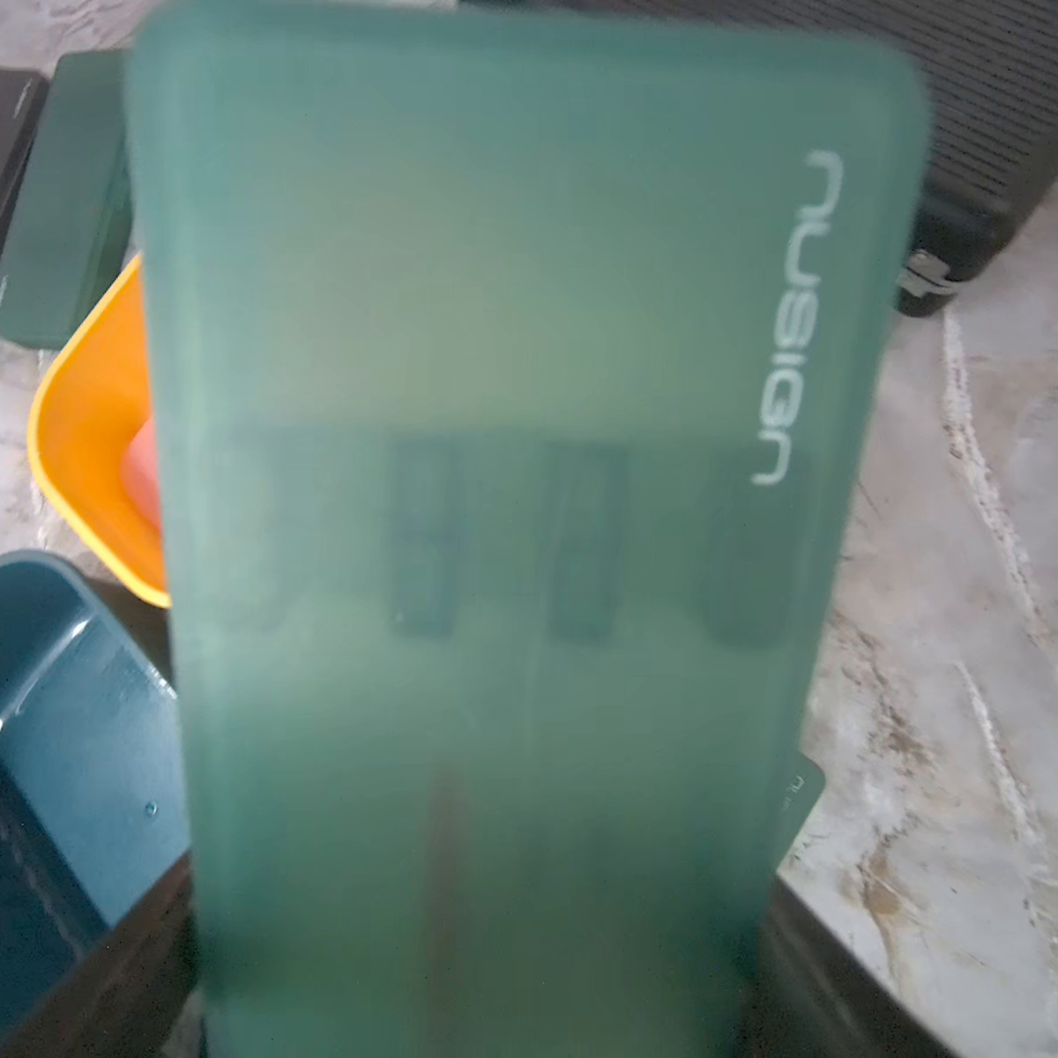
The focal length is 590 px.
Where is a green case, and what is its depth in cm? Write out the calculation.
Location: (68, 233)
Edges: (38, 347), (118, 51)
Size in pixels = √((118 - 38)² + (347 - 51)²) = 307 px
Real size ≈ 20.2 cm
Depth = focal length × real size / size in pixels = 590 × 20.2 / 307 = 38.8 cm
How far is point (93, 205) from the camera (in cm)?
38.3
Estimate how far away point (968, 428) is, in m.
0.275
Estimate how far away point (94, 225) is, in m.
0.380
